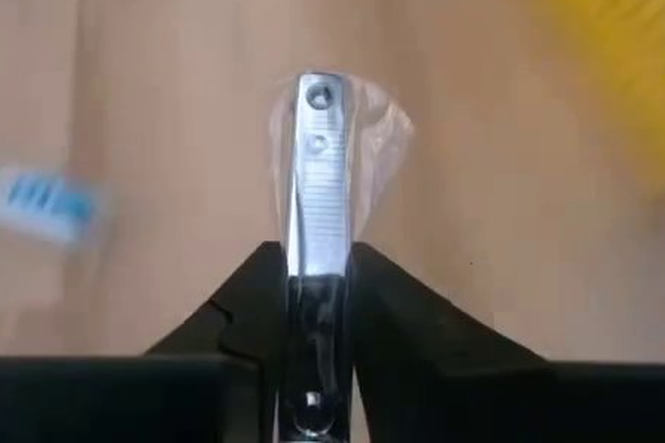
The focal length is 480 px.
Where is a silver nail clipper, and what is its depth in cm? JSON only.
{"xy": [317, 361], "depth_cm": 9.1}
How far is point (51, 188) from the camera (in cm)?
17.5
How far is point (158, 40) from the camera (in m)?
0.199
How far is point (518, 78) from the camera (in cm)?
19.6
